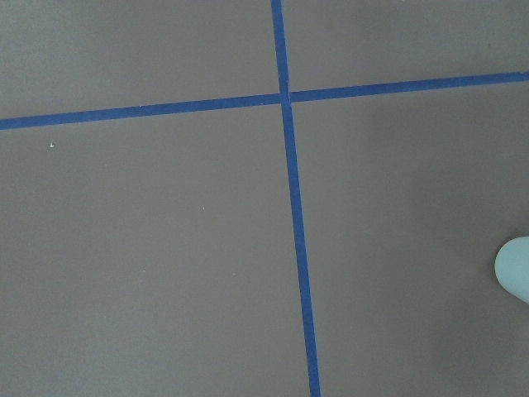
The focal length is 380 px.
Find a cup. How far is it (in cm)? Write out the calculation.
Pixel: (514, 269)
Opposite edges: (511, 240), (511, 294)
Apparent span = 294 − 240 = 54 px
Actual span ≈ 5.2 cm
Depth = focal length × actual span / apparent span = 380 × 5.2 / 54 = 36.6 cm
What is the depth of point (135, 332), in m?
0.37
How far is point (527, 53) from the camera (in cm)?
38.2
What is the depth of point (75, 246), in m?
0.37
